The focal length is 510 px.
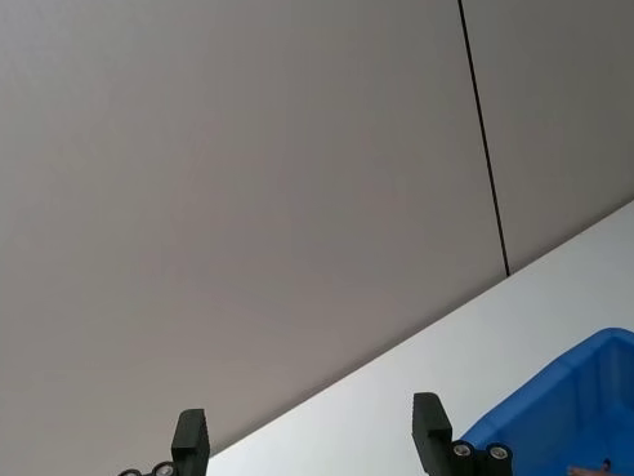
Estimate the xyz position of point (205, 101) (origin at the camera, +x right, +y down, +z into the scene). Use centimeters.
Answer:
(-8.2, -10.1, 37.2)

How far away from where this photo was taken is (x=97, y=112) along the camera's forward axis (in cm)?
34.1

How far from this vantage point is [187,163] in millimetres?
378

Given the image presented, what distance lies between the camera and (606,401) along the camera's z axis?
14.70 inches

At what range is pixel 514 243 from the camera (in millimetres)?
559

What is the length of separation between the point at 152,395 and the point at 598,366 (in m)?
0.338

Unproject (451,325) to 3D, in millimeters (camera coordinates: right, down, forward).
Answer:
(135, 89, 517)

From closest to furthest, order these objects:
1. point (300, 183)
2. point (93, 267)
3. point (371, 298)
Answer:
point (93, 267), point (300, 183), point (371, 298)

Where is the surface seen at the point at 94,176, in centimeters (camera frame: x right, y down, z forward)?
(-15.6, -4.4, 35.0)

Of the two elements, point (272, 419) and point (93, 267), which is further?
point (272, 419)

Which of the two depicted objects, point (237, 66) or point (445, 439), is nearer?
point (445, 439)

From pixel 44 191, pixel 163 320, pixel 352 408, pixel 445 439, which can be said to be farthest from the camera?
pixel 352 408

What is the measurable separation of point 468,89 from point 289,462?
370mm

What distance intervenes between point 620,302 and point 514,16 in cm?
28.7

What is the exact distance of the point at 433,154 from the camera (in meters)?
0.480

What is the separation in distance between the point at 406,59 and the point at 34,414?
1.360ft

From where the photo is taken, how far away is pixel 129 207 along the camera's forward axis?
1.202 ft

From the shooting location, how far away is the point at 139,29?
340 millimetres

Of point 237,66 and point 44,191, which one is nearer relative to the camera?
point 44,191

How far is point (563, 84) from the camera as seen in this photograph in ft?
1.735

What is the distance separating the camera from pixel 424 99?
45.9cm

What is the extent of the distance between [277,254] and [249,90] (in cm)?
13.5

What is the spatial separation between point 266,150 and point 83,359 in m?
0.215
